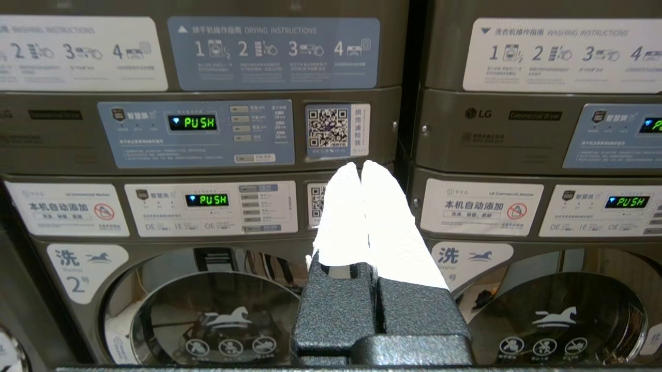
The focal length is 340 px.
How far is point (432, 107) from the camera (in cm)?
52.4
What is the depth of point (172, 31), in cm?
45.0
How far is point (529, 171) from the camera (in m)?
0.549
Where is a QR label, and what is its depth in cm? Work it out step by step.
Pixel: (327, 119)
Opposite edges: (308, 128), (348, 127)
Apparent size = sqrt((348 - 308)**2 + (128 - 127)**2) = 40 px
Physical size ~ 6.4 cm
Distance = focal length * physical size / apparent size = 340 * 6.4 / 40 = 54.4 cm
